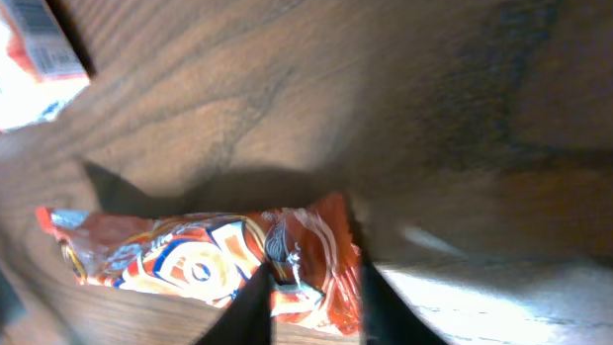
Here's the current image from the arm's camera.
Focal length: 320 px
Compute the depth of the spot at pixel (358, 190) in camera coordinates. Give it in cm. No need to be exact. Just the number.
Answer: 9
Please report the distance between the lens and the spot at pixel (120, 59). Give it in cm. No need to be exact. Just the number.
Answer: 13
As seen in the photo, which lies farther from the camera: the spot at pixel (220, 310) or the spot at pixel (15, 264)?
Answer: spot at pixel (15, 264)
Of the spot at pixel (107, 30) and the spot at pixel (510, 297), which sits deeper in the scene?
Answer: spot at pixel (107, 30)
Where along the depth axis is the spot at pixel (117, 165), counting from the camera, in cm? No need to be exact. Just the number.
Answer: 16
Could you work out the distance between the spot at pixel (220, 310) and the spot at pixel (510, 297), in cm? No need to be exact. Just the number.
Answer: 14
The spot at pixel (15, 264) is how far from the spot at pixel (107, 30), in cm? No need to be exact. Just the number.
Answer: 41
